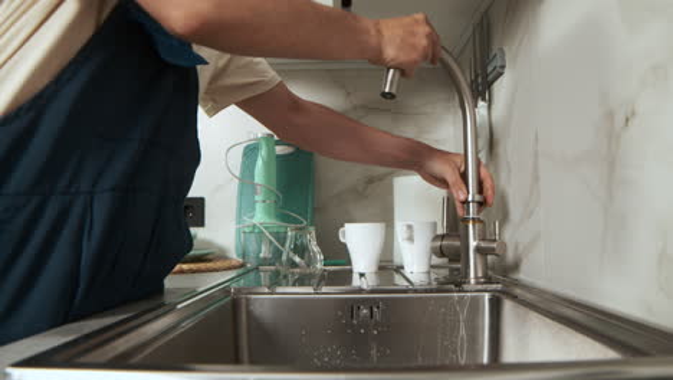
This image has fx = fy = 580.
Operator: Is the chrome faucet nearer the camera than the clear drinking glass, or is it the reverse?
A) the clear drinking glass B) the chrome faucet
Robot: B
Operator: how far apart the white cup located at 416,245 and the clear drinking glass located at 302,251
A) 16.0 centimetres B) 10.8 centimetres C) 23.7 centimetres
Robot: C
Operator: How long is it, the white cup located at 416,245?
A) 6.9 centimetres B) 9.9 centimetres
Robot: B
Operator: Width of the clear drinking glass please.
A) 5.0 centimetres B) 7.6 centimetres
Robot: B
